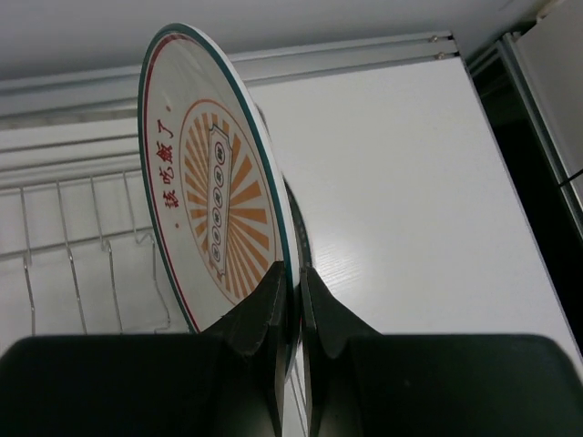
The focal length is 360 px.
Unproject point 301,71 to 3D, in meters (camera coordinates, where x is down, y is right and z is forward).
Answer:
(-0.205, 0.004, 0.482)

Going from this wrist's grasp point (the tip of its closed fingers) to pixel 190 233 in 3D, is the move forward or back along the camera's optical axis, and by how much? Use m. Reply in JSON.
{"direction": "forward", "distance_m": 0.085}

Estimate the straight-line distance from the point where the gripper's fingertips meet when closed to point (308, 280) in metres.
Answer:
0.027

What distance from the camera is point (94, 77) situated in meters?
0.410

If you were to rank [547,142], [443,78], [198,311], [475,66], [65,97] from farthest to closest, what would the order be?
1. [475,66]
2. [547,142]
3. [443,78]
4. [65,97]
5. [198,311]

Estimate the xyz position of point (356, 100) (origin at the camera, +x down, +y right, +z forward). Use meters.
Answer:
(-0.168, 0.080, 0.491)

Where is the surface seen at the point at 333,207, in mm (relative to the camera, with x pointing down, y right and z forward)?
(-20, 44, 445)

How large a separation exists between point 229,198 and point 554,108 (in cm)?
70.4

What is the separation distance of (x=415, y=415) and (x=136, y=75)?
0.484 metres

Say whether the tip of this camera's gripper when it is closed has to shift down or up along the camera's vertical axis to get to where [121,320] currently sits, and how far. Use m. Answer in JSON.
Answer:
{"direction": "down", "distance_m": 0.076}

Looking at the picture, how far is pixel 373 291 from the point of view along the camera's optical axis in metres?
0.433

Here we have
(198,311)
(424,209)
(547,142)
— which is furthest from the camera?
(547,142)

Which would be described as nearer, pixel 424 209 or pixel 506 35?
pixel 424 209

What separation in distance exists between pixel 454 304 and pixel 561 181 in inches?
14.50

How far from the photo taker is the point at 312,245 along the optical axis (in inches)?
16.81

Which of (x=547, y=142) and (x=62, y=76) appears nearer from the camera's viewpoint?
(x=62, y=76)

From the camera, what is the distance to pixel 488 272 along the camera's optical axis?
48.4 centimetres

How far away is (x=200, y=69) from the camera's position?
6.49 inches

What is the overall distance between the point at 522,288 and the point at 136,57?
589 mm

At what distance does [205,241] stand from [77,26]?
0.310 meters

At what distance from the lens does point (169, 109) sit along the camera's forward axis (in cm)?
20.1

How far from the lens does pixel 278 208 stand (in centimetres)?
12.6

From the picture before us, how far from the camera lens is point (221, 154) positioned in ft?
0.586

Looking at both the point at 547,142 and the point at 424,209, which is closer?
the point at 424,209

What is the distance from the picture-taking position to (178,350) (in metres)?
0.034

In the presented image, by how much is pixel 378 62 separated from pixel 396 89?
5.2 cm

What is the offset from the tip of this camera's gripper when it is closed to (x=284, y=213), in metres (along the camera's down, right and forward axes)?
(-0.025, -0.002, -0.024)
